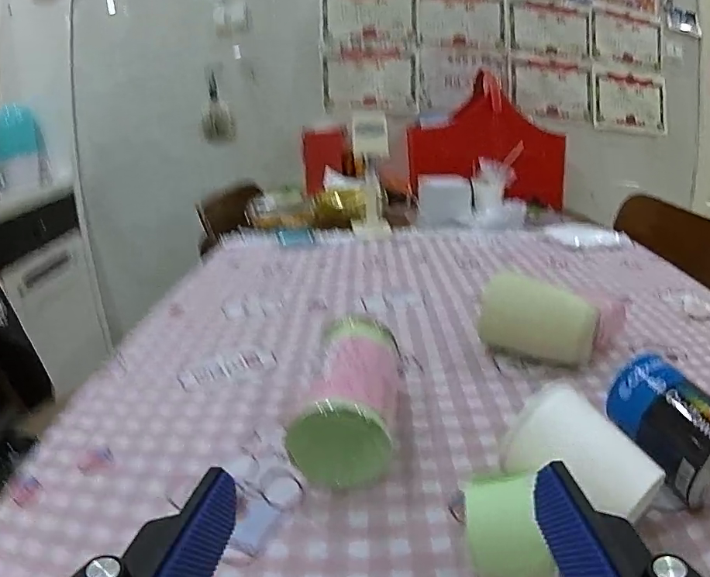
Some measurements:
Q1. Work out which of the white cup seen at (x=573, y=440) and the green cup seen at (x=498, y=526) is closer to the camera.
A: the white cup B: the green cup
A1. B: the green cup

Q2. Work out which of the spot at pixel (x=56, y=447) and the blue can seen at (x=677, y=425) is closer to the camera.
A: the blue can seen at (x=677, y=425) B: the spot at pixel (x=56, y=447)
A2. A: the blue can seen at (x=677, y=425)

Q3. Work out which of the spot at pixel (x=395, y=218) and the spot at pixel (x=46, y=173) is closer to the camera.
A: the spot at pixel (x=395, y=218) B: the spot at pixel (x=46, y=173)
A3. A: the spot at pixel (x=395, y=218)

Q4. Work out which of the spot at pixel (x=474, y=260) and the spot at pixel (x=664, y=123) is closer to the camera.
A: the spot at pixel (x=474, y=260) B: the spot at pixel (x=664, y=123)
A4. A: the spot at pixel (x=474, y=260)

